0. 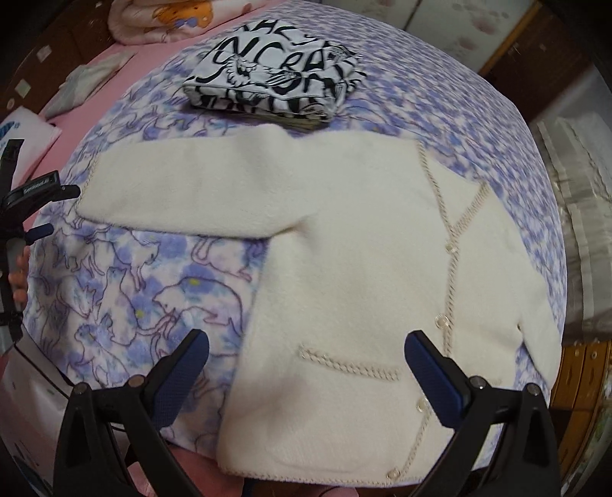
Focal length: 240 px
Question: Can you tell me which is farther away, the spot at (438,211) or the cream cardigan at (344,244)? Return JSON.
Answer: {"result": "spot at (438,211)"}

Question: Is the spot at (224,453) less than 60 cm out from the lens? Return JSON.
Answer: {"result": true}

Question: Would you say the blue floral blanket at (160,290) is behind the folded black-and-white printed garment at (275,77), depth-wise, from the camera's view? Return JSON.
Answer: {"result": false}

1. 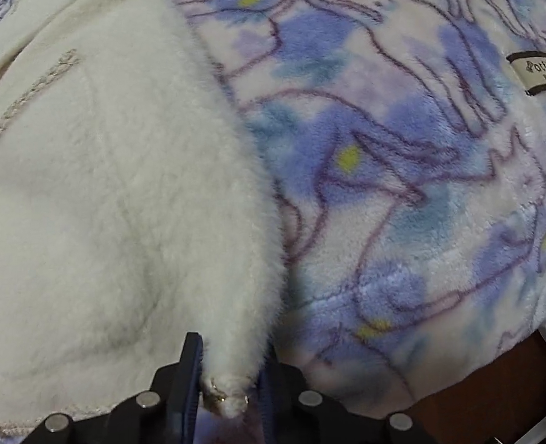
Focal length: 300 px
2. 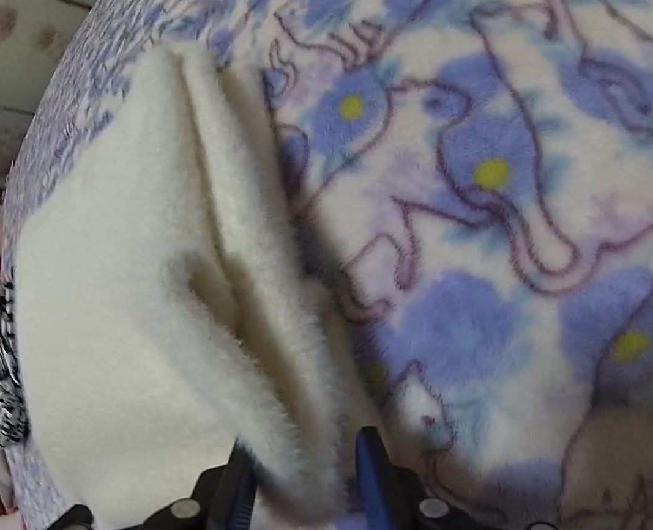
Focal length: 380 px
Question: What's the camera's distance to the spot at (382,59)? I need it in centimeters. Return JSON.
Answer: {"result_cm": 15.6}

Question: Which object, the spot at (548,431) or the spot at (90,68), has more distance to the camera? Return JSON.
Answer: {"result": "spot at (90,68)"}

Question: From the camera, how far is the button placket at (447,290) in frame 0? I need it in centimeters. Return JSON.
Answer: {"result_cm": 32.7}

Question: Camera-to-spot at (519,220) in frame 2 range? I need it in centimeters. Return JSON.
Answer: {"result_cm": 12.0}

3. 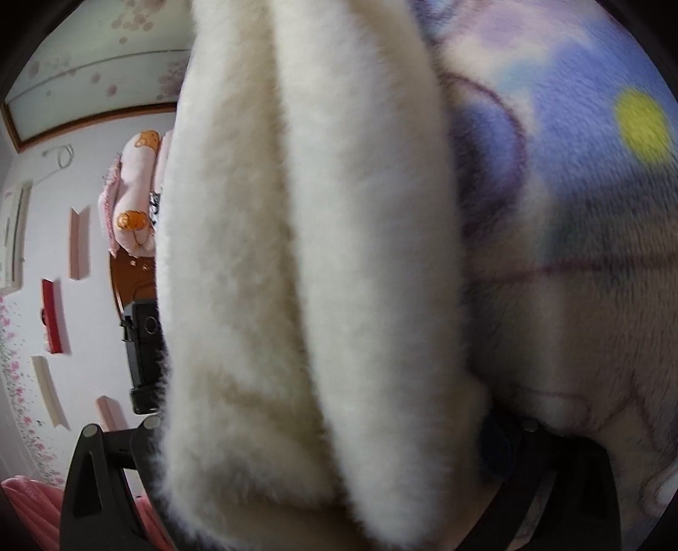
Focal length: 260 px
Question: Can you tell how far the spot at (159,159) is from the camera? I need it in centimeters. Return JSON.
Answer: {"result_cm": 96.2}

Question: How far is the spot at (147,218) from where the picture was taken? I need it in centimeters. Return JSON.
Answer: {"result_cm": 95.7}

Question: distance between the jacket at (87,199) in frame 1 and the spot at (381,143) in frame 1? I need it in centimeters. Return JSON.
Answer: {"result_cm": 13.3}

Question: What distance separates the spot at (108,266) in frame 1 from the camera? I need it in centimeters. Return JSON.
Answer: {"result_cm": 11.7}

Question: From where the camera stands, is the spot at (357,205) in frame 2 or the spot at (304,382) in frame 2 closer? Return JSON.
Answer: {"result": "spot at (304,382) in frame 2"}

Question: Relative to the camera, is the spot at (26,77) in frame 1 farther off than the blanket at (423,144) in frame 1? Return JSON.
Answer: {"result": true}

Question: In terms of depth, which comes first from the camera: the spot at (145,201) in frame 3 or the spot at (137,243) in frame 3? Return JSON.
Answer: {"result": "spot at (145,201) in frame 3"}

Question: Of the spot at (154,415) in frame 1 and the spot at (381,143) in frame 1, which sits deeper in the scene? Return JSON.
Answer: {"result": "spot at (381,143) in frame 1"}

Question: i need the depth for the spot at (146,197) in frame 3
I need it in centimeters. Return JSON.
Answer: {"result_cm": 92.4}

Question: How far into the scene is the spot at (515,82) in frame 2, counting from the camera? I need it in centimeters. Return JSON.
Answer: {"result_cm": 12.2}

